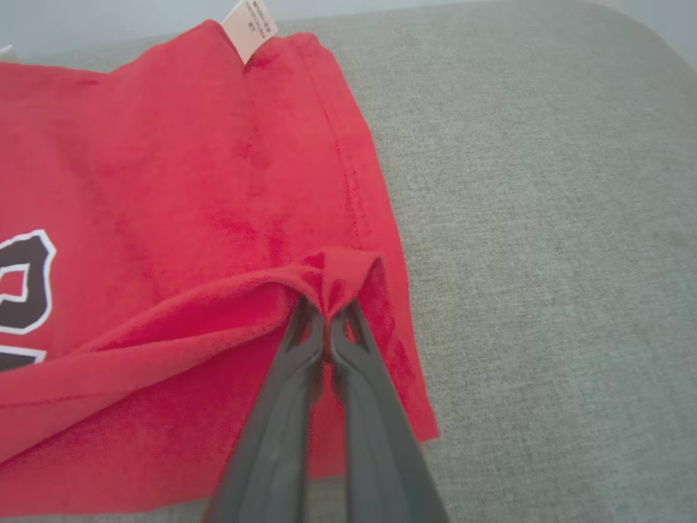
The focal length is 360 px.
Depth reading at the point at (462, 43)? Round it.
~24cm.

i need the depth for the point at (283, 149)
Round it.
~18cm.

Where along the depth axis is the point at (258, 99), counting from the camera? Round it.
~20cm.

